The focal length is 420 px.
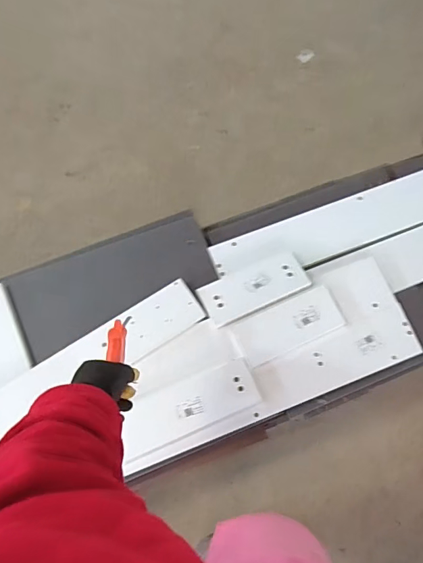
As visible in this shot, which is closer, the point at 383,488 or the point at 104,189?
the point at 383,488

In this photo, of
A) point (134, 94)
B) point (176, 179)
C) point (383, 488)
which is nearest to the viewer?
point (383, 488)

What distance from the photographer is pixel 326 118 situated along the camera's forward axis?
169.6 centimetres

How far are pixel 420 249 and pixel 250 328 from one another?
46.5cm

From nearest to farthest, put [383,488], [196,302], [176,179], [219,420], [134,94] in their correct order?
1. [219,420]
2. [196,302]
3. [383,488]
4. [176,179]
5. [134,94]

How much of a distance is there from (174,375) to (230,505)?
51.0cm

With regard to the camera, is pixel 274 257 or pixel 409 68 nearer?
pixel 274 257

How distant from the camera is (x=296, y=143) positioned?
5.379 ft

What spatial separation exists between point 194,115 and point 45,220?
637 millimetres

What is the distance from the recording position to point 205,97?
1678 millimetres

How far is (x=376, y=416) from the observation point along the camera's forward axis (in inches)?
45.81

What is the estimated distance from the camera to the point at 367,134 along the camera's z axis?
5.544 ft

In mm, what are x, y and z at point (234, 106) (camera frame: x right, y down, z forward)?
(91, -587, 1664)

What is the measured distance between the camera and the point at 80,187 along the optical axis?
1617 mm

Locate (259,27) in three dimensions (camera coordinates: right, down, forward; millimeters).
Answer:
(196, -929, 1845)

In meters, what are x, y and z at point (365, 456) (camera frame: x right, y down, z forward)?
(0.457, 0.524, 1.140)

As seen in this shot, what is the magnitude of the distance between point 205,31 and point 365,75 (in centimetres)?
64.1

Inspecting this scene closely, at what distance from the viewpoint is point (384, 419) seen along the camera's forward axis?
1162 millimetres

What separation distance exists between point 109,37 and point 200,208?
0.852m

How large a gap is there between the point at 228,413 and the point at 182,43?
1.535 meters

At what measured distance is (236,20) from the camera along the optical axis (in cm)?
188.1

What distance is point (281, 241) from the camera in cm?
102.3

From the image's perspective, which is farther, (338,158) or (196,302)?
(338,158)
